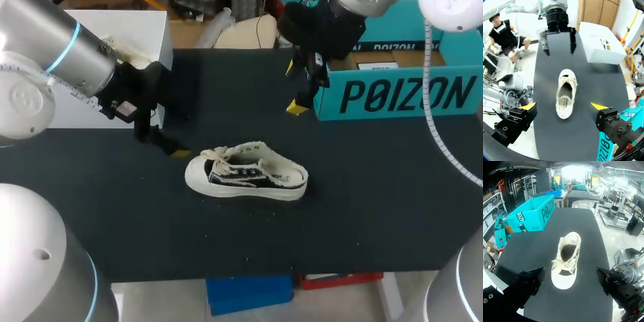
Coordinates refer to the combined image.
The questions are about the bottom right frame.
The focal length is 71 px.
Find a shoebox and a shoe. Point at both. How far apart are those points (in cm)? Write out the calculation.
Shoebox: pixel (531, 215), depth ~ 34.0 cm
Shoe: pixel (566, 259), depth ~ 23.3 cm
Difference in the image plane ~ 30.2 cm
Depth difference = 34.0 - 23.3 = 10.7 cm
Distance = sqrt(difference in the image plane**2 + depth difference**2) = sqrt(30.2**2 + 10.7**2) = 32.0 cm
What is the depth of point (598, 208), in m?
2.42
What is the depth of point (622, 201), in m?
1.28
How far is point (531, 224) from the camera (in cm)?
39.0
